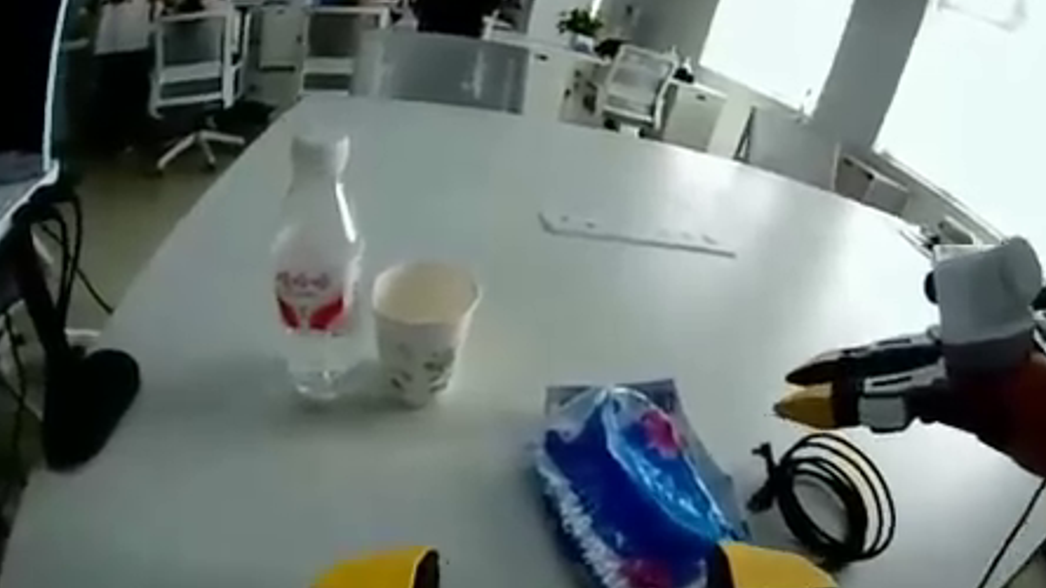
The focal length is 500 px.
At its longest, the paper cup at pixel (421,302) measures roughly 4 inches.
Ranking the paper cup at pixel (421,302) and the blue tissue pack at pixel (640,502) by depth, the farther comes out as the paper cup.
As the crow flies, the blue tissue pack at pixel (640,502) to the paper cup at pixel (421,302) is 8 inches.
